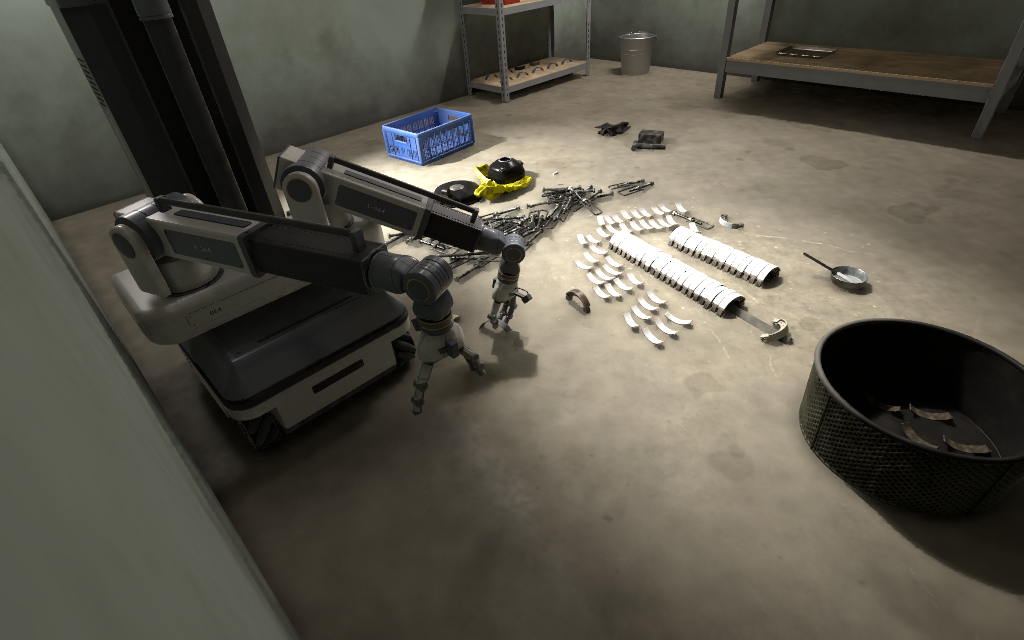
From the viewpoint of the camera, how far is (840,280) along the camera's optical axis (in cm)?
163.8

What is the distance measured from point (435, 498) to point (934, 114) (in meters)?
3.38

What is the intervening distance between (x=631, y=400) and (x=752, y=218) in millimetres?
1142

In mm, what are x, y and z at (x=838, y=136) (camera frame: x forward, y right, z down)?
(2714, 1678, -943)

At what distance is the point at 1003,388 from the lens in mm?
1131

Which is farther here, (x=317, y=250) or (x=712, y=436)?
(x=712, y=436)

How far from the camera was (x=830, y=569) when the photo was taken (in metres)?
0.97

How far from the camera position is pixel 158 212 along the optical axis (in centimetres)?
106.8

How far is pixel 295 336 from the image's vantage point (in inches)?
48.24

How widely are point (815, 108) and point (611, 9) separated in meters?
1.98

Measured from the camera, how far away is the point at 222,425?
136.3 cm

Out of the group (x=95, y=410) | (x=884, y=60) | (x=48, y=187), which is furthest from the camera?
(x=884, y=60)

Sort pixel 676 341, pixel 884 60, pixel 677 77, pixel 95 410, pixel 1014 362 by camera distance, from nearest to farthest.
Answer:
pixel 95 410 → pixel 1014 362 → pixel 676 341 → pixel 884 60 → pixel 677 77

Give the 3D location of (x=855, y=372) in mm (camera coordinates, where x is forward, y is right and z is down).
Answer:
(1330, 865, 132)

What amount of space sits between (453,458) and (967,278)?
66.38 inches

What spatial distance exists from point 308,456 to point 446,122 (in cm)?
230.5

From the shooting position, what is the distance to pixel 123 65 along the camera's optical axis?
107.1cm

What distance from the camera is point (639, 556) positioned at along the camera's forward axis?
1.01 m

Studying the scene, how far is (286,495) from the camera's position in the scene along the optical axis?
1177mm

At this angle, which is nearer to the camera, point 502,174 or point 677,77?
point 502,174

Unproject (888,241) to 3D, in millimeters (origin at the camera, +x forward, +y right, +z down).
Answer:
(1866, 1330, -277)

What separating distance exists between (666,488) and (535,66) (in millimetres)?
3713

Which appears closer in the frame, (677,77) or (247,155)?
(247,155)
